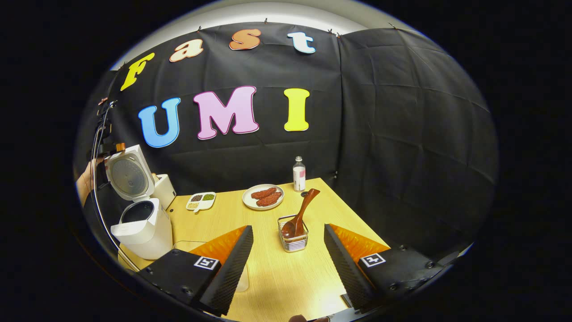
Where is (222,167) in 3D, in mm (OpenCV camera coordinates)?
(-374, 16, 779)

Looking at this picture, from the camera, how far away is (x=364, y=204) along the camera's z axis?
2.766 ft

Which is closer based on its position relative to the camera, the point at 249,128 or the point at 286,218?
the point at 286,218

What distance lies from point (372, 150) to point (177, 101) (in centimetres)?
121.5

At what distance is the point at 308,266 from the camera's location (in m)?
0.298

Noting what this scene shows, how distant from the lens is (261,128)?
780 mm

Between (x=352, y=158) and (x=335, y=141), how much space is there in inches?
7.16

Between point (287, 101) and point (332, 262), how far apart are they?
0.889 m

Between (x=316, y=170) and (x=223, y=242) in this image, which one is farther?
(x=316, y=170)

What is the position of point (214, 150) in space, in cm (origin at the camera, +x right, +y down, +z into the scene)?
(-40.5, -9.0, 73.6)

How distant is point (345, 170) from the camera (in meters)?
0.982

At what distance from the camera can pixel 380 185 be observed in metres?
0.738

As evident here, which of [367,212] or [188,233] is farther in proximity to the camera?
[367,212]

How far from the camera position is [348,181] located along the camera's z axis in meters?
0.959

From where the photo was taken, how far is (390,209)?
26.45 inches

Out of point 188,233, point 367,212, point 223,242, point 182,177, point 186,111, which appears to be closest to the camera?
point 223,242

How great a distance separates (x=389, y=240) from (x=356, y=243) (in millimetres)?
980

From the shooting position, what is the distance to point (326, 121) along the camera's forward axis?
90.3 centimetres

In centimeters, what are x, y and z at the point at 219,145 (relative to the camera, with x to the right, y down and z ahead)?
(-37.4, -12.0, 73.6)

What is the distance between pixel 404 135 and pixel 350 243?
0.803m

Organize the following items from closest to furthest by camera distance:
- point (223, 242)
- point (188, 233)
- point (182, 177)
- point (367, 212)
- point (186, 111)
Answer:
1. point (223, 242)
2. point (188, 233)
3. point (186, 111)
4. point (182, 177)
5. point (367, 212)

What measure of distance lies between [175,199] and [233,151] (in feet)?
1.632

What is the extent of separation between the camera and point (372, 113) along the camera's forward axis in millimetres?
728
